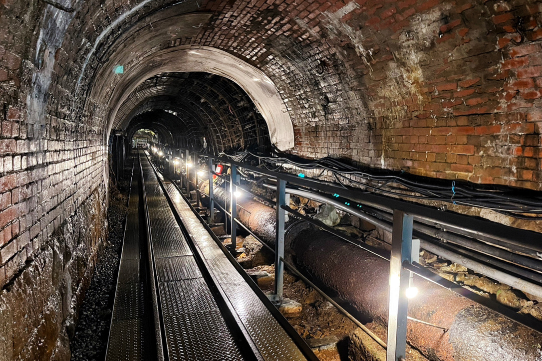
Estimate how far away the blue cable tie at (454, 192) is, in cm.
434.4
